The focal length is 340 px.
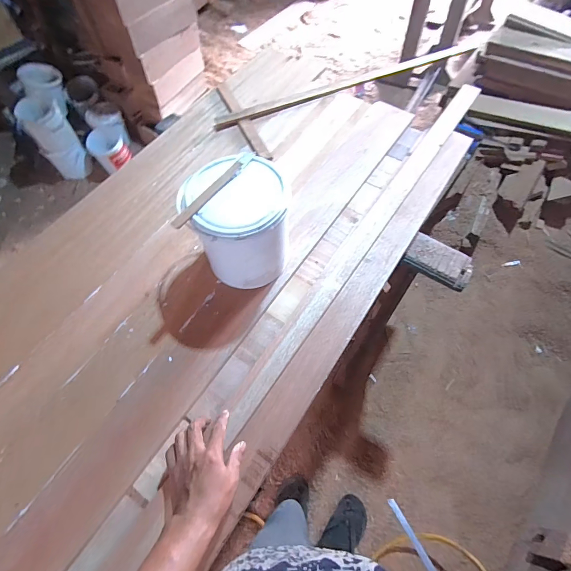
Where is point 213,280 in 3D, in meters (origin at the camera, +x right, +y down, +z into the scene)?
(-0.153, -0.010, 0.728)

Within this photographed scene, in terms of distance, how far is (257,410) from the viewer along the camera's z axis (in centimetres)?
60.2

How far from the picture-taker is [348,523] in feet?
3.75

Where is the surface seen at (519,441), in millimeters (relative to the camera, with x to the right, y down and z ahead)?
(867, 578, 1261)

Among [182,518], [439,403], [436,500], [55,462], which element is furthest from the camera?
[439,403]

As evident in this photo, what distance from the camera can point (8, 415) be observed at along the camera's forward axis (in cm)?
60.3

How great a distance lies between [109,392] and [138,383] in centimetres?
5.1

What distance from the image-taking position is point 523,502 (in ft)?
3.77

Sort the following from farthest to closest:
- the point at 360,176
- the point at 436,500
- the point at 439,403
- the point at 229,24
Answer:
the point at 229,24
the point at 439,403
the point at 436,500
the point at 360,176

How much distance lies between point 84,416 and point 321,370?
42.8cm

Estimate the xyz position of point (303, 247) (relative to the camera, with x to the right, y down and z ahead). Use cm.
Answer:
(4.0, -8.4, 75.6)

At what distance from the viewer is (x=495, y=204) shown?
5.117 feet

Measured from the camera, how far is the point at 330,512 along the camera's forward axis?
1.18 metres

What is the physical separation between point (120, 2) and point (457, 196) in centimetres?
158.5

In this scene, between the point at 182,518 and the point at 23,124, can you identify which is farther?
the point at 23,124

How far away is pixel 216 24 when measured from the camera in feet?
7.49

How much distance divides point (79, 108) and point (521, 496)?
258.0 centimetres

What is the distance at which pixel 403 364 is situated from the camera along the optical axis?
1.42 meters

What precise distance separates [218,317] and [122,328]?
191 millimetres

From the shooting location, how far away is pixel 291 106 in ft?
3.12

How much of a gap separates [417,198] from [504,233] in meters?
0.96

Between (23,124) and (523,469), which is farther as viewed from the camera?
(23,124)
